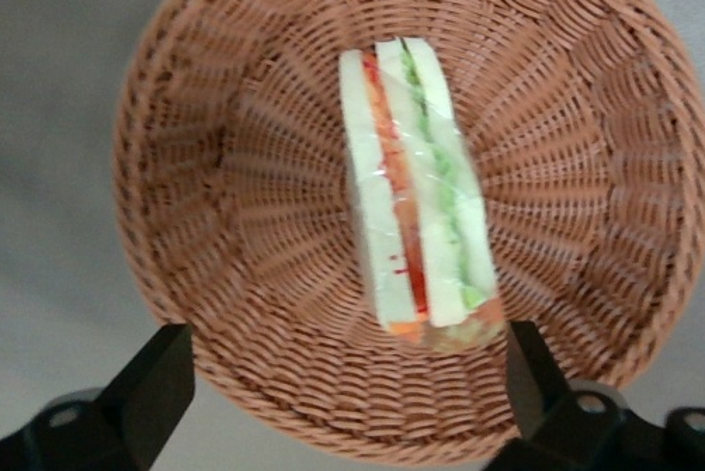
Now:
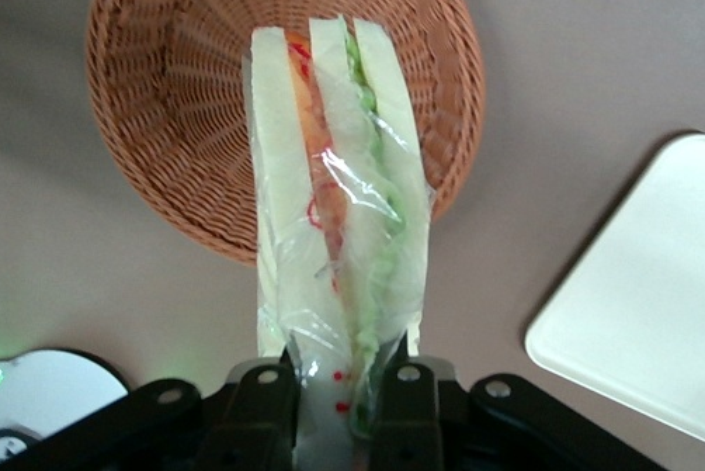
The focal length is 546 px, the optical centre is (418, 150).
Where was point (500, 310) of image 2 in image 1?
out of view
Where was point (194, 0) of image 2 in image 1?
[273, 64]
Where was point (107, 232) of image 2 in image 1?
hidden
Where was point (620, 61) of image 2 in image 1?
out of view
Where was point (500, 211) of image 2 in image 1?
[685, 369]
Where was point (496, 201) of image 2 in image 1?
[680, 355]
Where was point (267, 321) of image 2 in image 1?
moved
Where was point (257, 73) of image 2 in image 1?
moved
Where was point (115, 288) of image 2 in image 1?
hidden
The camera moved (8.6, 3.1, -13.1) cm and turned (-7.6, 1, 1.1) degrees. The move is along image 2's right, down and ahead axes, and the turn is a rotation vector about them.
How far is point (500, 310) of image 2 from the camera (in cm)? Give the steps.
Match in image 1: out of view, so can't triangulate
Estimated depth ≈ 51.3 cm
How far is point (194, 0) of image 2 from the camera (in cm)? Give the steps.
Match in image 1: (273, 64)
Lens distortion: small
With the camera's turn undone = (273, 64) rotated by (7.6, -1, -1.1) degrees = (256, -10)
Disparity in x = 256 - 194 = 62 px
Pixels from centre = 256 - 418 = -162 px
Depth = (focal length * move right - pixels from centre * move ahead) / disparity = (546 * 8.6 - (-162) * (-13.1)) / 62 = (4695.6 - 2122.2) / 62 = 2573.4 / 62 = 41.5 cm
